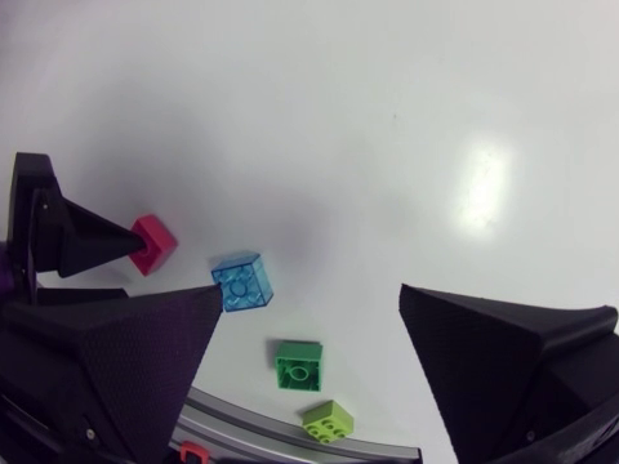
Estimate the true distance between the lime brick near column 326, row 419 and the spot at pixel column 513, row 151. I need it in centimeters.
24.7 cm
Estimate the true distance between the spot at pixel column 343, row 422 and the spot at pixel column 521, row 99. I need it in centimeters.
28.4 cm
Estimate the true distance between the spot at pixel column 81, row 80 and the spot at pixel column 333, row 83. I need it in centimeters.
24.4 cm
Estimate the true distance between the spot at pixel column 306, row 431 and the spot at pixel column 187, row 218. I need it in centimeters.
21.6 cm
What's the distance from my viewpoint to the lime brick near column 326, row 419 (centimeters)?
20.4 cm
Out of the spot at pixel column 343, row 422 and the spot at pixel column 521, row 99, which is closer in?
the spot at pixel column 521, row 99
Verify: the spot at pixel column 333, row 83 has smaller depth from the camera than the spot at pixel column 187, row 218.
yes
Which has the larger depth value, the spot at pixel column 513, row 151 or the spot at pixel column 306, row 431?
the spot at pixel column 306, row 431
